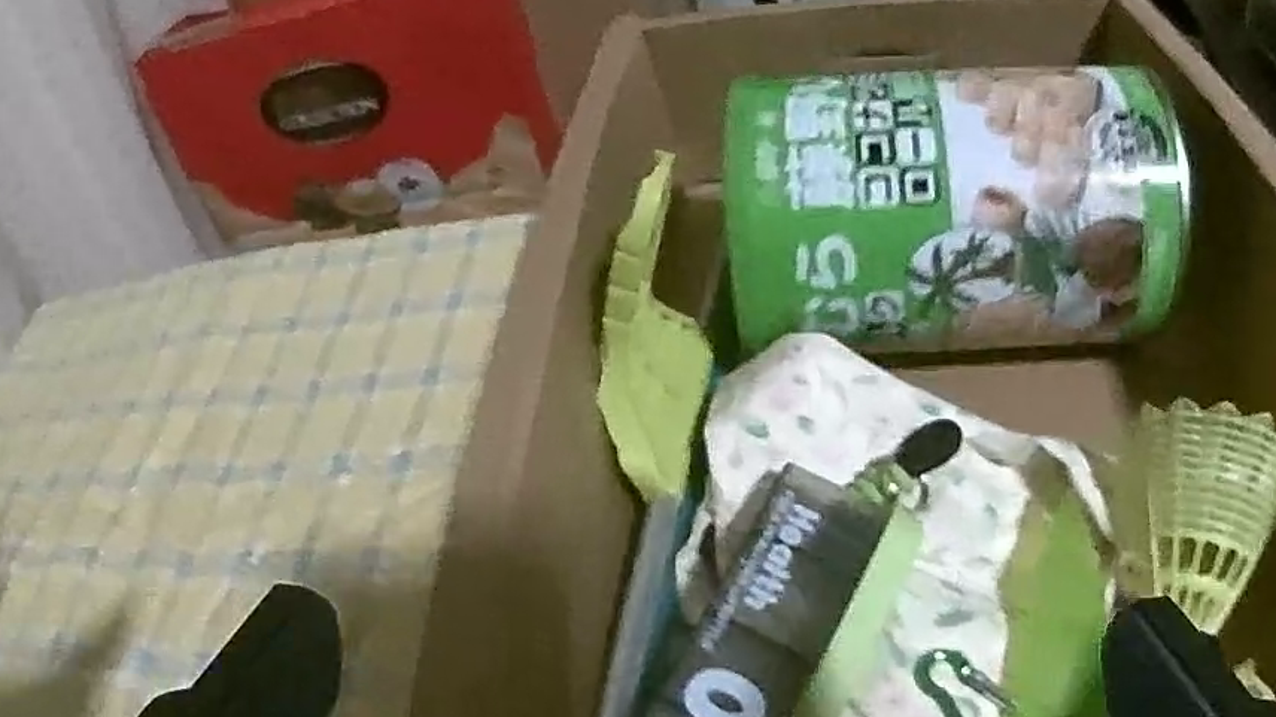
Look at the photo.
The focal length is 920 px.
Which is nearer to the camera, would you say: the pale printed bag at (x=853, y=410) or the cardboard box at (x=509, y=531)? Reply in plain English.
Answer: For the pale printed bag at (x=853, y=410) versus the cardboard box at (x=509, y=531), closer to the camera is the cardboard box.
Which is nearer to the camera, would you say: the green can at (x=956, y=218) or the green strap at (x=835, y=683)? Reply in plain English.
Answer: For the green can at (x=956, y=218) versus the green strap at (x=835, y=683), closer to the camera is the green strap.
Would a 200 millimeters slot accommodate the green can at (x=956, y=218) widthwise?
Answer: yep
